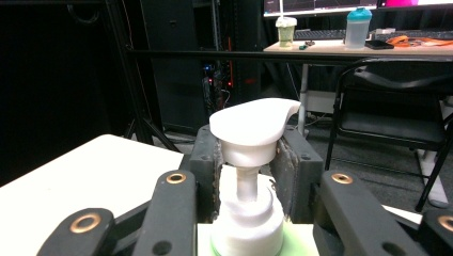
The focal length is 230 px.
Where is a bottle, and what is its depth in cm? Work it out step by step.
Position in the image: (359, 16)
Opposite edges: (346, 27), (367, 29)
Size in pixels = √((367 - 346)² + (29 - 27)²) = 21 px
Physical size ≈ 8.2 cm
Distance = focal length · physical size / size in pixels = 230 · 8.2 / 21 = 89.8 cm
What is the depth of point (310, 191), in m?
0.077
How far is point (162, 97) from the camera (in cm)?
173.6
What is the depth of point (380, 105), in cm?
109.3
